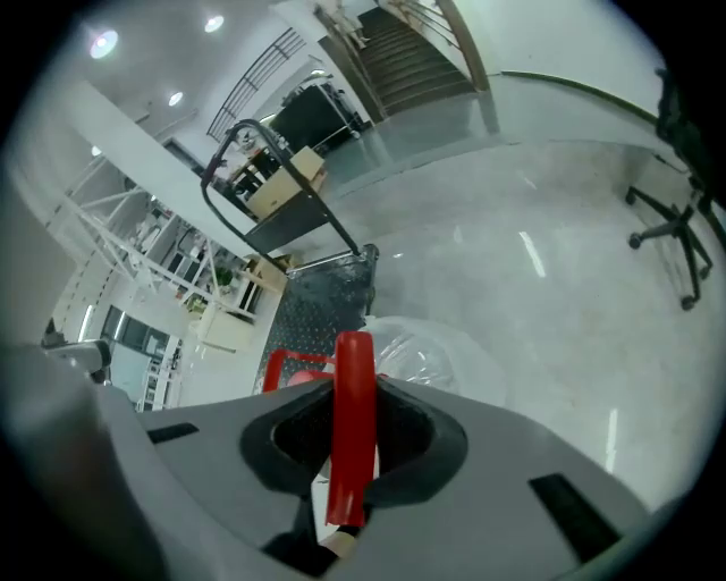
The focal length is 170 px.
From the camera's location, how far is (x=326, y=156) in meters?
1.833

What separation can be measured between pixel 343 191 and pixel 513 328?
1085 millimetres

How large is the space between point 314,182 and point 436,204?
3.038 ft

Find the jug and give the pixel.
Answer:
(425, 347)

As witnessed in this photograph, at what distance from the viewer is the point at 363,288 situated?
26.63 inches

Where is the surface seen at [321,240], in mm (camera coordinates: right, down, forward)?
(-296, -418, 1283)

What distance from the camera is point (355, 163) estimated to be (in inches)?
44.80

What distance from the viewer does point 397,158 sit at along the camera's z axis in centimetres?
83.8

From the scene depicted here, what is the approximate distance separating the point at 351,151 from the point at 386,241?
1209mm

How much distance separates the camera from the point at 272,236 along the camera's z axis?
69.3 cm

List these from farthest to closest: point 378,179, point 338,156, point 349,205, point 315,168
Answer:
point 338,156, point 315,168, point 349,205, point 378,179

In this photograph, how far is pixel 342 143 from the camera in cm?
184.4

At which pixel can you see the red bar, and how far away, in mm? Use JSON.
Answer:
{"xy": [352, 421], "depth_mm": 76}

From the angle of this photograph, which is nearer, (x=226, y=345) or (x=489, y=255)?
(x=489, y=255)

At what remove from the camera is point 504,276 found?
21.75 inches

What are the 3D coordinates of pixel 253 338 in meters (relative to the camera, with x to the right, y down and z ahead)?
(-0.896, 0.380, 1.294)

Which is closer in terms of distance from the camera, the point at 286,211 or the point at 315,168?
the point at 286,211

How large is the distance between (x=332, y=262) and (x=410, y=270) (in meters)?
0.380

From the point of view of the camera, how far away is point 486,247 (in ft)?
2.084
